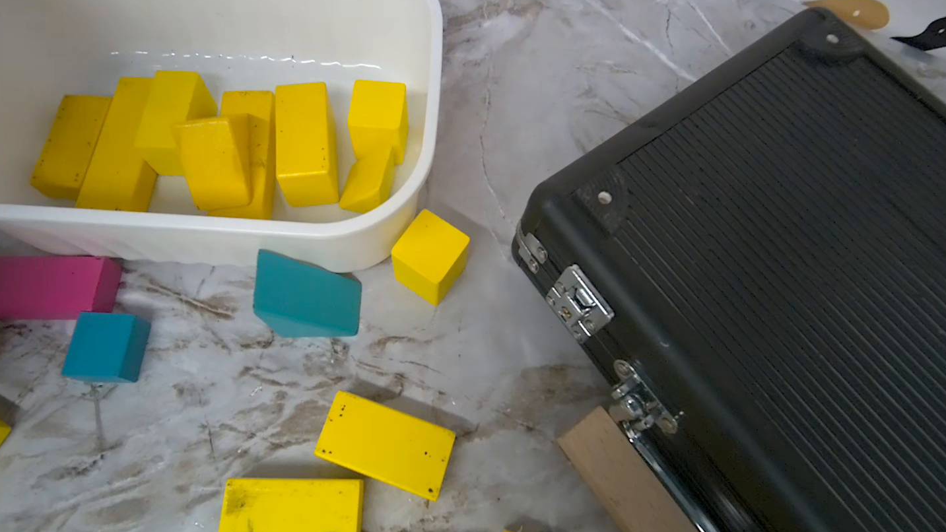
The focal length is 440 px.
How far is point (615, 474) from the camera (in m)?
0.204
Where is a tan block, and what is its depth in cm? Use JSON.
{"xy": [628, 494], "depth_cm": 20.1}
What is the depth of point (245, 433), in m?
0.220
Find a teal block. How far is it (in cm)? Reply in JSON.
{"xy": [307, 292], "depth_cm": 21.9}
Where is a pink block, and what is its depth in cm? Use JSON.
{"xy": [47, 286], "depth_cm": 22.7}
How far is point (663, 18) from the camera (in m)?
0.315
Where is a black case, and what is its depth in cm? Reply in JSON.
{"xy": [843, 289], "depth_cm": 18.4}
